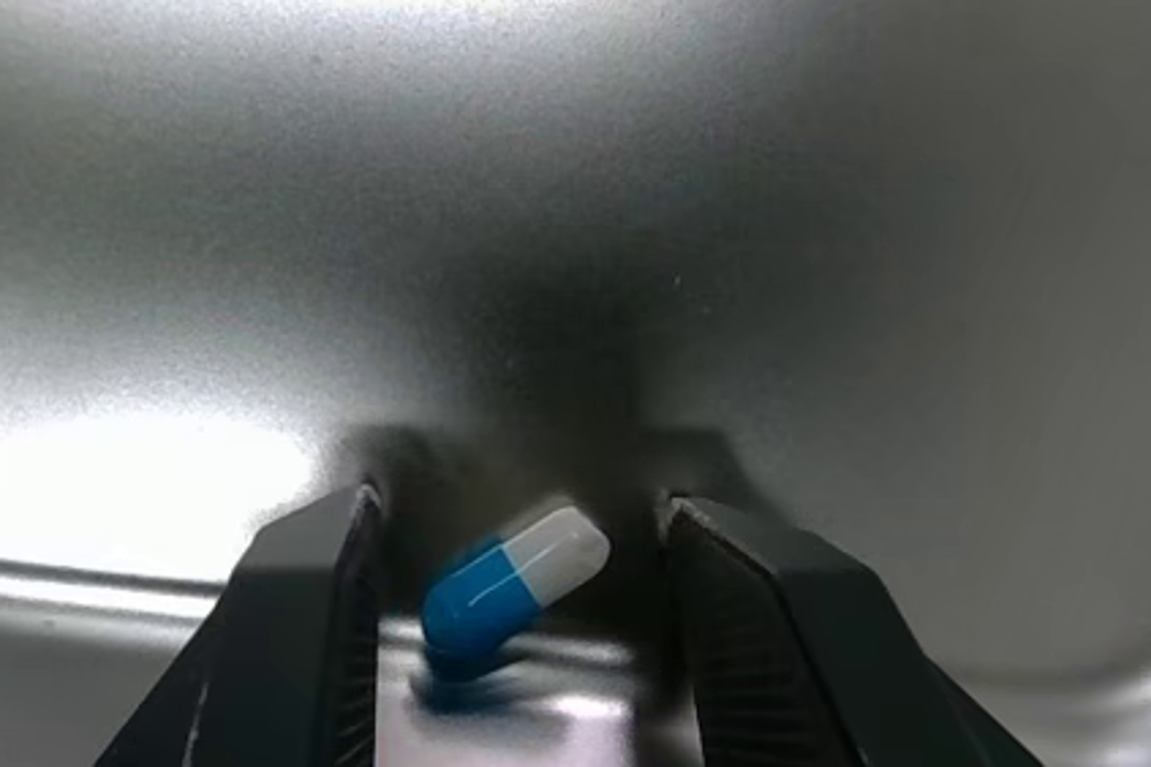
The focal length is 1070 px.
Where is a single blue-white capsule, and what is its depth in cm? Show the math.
Pixel: (518, 580)
Edge pixels: (429, 644), (590, 523)
Size in pixels = √((590 − 429)² + (644 − 523)²) = 201 px
Physical size ≈ 2.0 cm
Distance from the camera = focal length × physical size / size in pixels = 1070 × 2.0 / 201 = 10.6 cm
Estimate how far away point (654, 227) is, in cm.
10.2
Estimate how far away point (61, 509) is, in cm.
10.7
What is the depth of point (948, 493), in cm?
10.6
